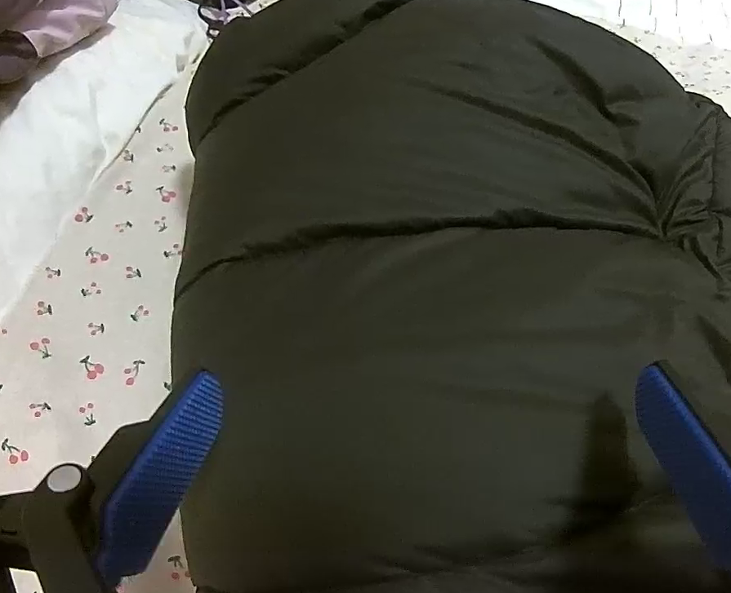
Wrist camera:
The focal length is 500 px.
**Range to the spot at pixel column 190, row 157 (inches)? Just the number.**
15.8

**Which has the larger depth value, the spot at pixel column 33, row 117 or the spot at pixel column 577, row 391?**
spot at pixel column 33, row 117

**the spot at pixel column 109, row 150 vs the spot at pixel column 609, row 473, which is further away**
spot at pixel column 109, row 150

**What's the range from the camera to the spot at pixel column 318, row 37 (inches)? Just the number.**
8.8

**Estimate depth: the spot at pixel column 171, row 273. In inches, please. Just the number.**
13.1

**What's the straight distance from the spot at pixel column 190, row 157 over to the spot at pixel column 109, row 150 (inches)? Just the number.**
2.9

